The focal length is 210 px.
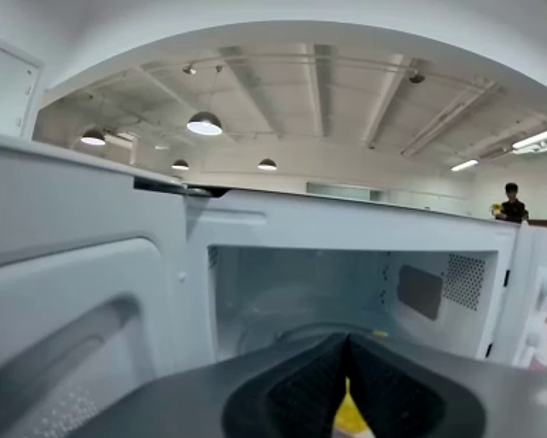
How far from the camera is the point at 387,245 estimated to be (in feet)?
0.435

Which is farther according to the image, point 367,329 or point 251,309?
point 251,309

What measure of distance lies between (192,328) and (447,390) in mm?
121

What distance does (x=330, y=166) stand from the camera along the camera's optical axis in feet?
15.971

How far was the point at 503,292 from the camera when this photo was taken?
148mm

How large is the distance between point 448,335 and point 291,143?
5.241m

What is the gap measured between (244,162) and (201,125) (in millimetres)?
2470

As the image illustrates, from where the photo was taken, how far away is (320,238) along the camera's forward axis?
0.129 metres

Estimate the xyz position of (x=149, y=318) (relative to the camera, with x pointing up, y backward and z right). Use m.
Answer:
(-0.036, -0.077, -0.049)

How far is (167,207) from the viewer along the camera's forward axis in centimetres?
9.1

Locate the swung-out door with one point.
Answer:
(10, 321)

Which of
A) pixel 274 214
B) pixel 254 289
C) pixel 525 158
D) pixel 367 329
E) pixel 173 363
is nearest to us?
pixel 173 363

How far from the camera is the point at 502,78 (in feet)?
2.540

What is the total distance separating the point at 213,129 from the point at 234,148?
97.74 inches

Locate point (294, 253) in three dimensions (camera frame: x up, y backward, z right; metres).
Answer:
(-0.060, -0.378, 0.035)

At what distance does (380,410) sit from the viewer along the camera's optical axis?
0.064 meters

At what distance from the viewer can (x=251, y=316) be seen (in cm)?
37.6

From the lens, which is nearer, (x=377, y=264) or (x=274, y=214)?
(x=274, y=214)
